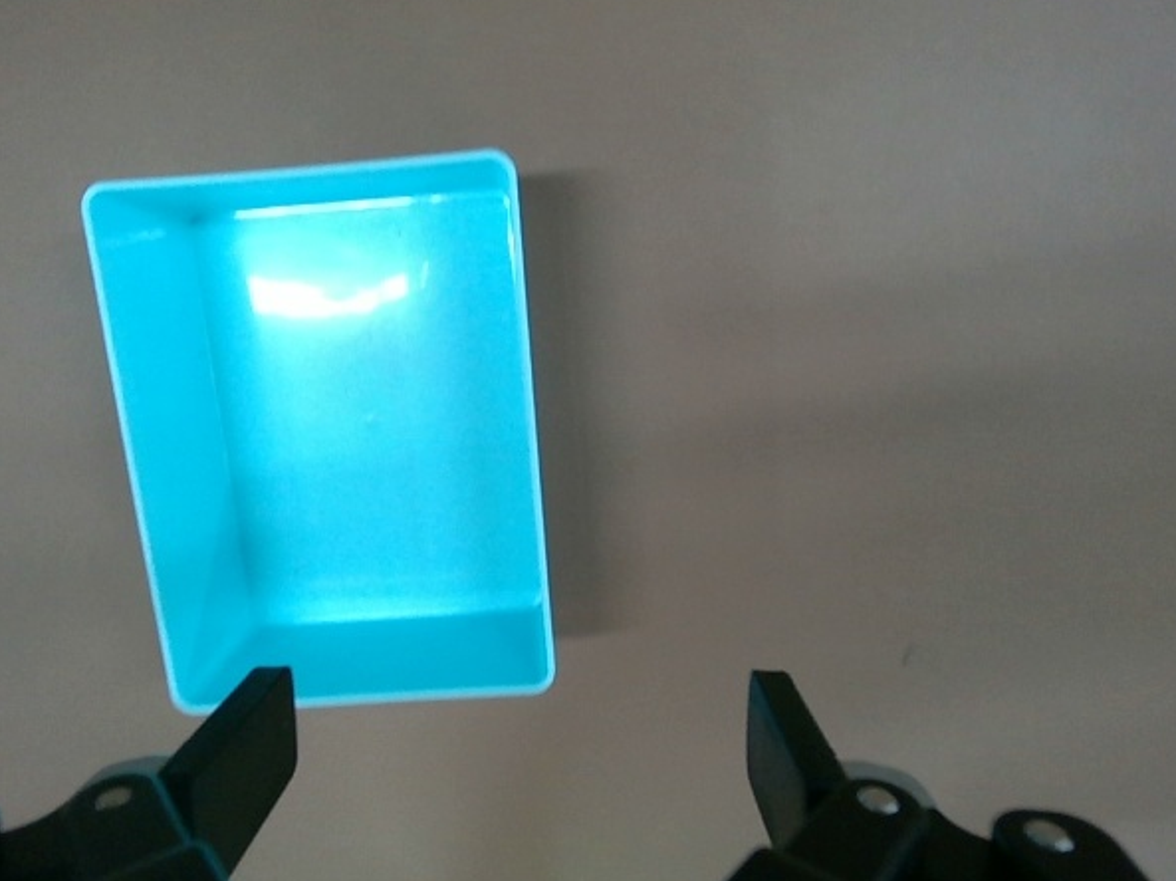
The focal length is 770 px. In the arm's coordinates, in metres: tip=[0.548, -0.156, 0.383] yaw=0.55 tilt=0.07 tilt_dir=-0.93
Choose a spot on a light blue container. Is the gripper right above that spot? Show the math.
Light blue container: at (318, 324)
Going straight down, the gripper lands at: (551, 425)
Error right in the picture ≈ -0.160 m
Error up in the picture ≈ 0.075 m
Picture right, in the arm's axes = (cos(yaw), sin(yaw)) = (cos(0.55), sin(0.55)) = (0.853, 0.523)
Picture up, in the arm's axes = (-sin(yaw), cos(yaw)) = (-0.523, 0.853)
Move = error right · picture right + error up · picture up = -0.160 · (0.853, 0.523) + 0.075 · (-0.523, 0.853) = (-0.176, -0.020) m
Goal = tip + move = (0.548, -0.156) + (-0.176, -0.020) = (0.372, -0.176) m
Distance to move = √((-0.176)² + (-0.020)²) = 0.177 m
Lined up (within 0.02 m)? 0.177 ≥ 0.02, so no
